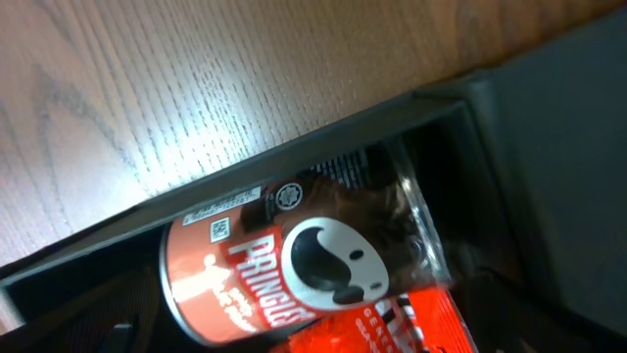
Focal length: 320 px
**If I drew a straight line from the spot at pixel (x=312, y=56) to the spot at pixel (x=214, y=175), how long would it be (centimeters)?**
8.5

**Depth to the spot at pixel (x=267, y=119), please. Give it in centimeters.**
17.0

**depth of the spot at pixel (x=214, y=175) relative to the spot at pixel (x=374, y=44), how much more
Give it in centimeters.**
3.2

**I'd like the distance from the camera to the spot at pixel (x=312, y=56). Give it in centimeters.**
15.8

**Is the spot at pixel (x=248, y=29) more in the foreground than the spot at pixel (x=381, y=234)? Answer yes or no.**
No

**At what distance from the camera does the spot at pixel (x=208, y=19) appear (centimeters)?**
16.3

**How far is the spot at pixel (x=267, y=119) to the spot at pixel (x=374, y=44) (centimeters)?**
6.5

